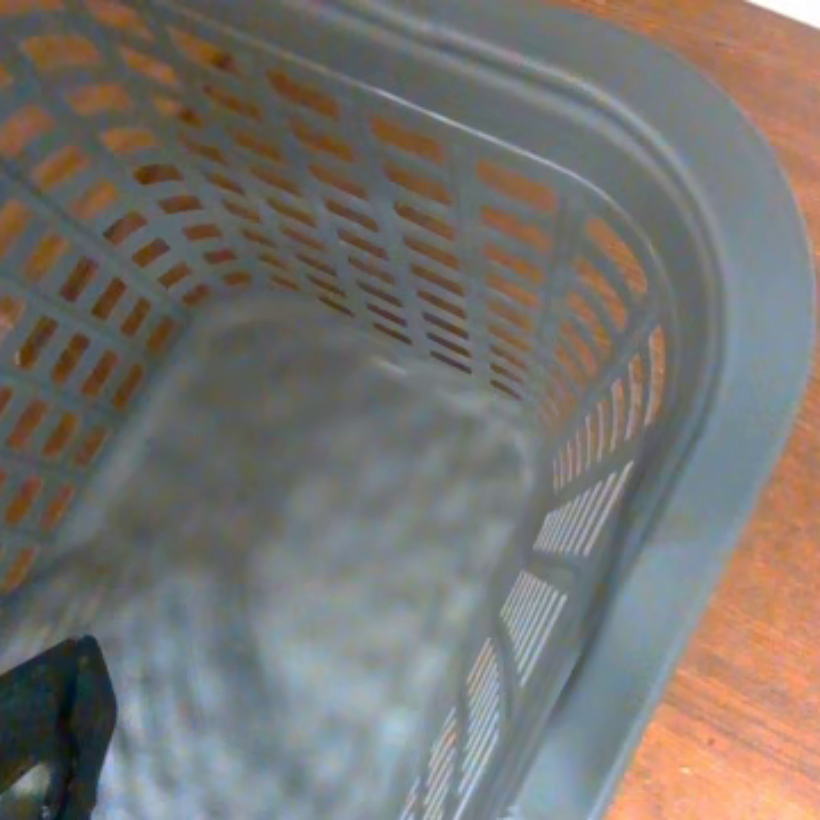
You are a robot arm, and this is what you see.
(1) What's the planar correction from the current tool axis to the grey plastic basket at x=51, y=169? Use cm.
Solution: Left by 17.5 cm, up by 2.9 cm
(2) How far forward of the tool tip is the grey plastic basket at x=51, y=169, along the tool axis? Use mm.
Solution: 241 mm
